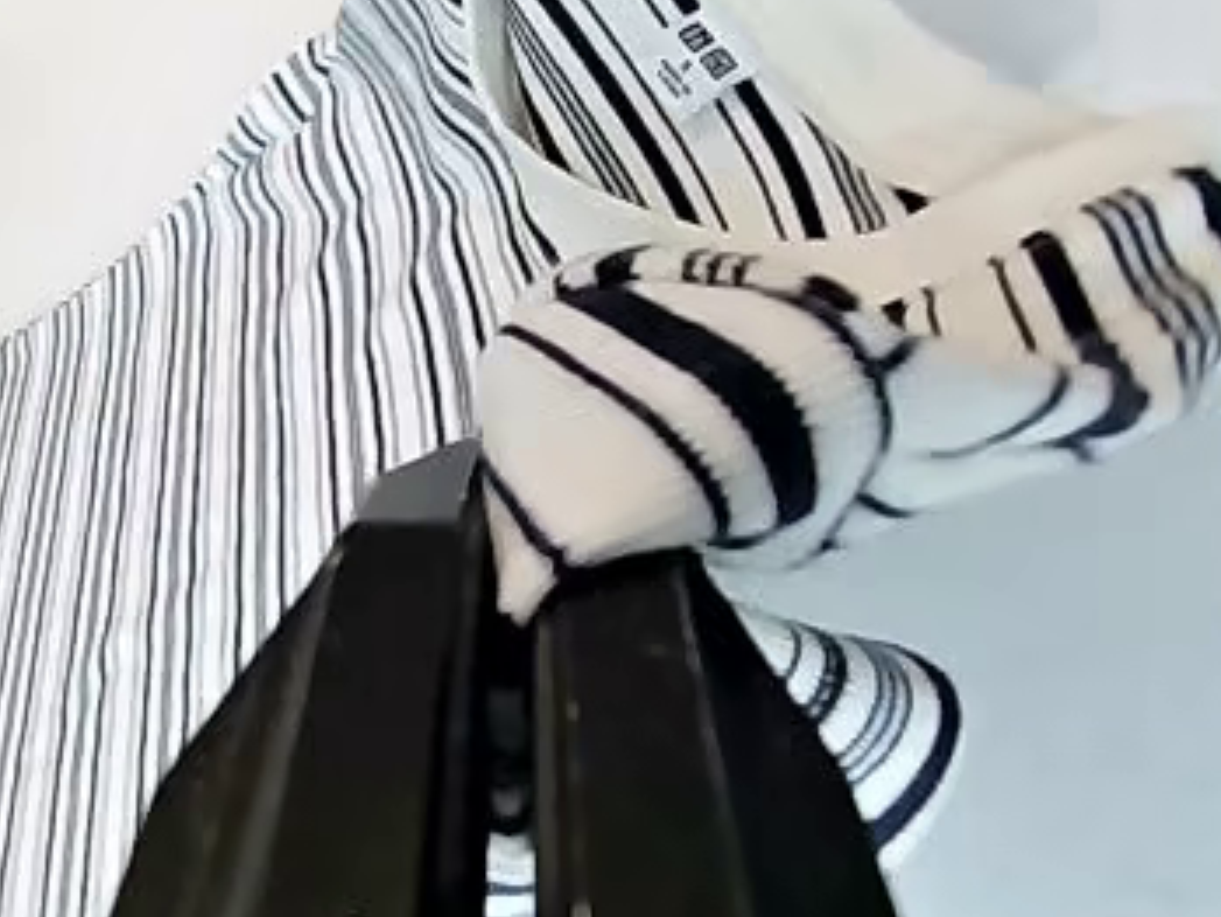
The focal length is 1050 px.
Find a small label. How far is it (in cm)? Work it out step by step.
Position in the image: (697, 64)
Opposite edges: (657, 87), (736, 36)
Span in pixels = √((736 − 657)² + (87 − 36)²) = 94 px
Actual span ≈ 1.5 cm
Distance from the camera = focal length × actual span / span in pixels = 1050 × 1.5 / 94 = 16.8 cm
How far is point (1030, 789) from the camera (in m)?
0.16
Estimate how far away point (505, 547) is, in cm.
7.2
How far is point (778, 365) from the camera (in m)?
0.07
